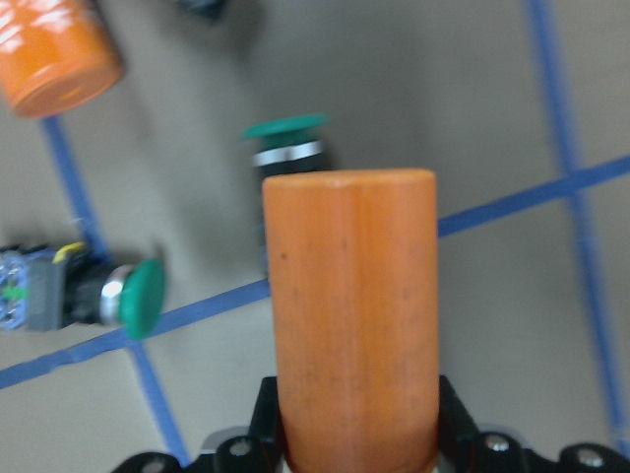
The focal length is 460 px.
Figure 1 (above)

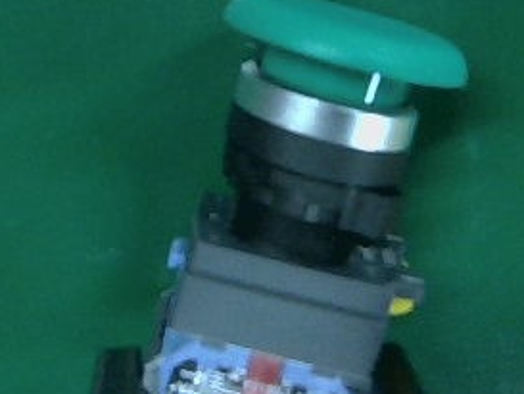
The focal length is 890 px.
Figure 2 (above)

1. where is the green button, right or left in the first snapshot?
Left.
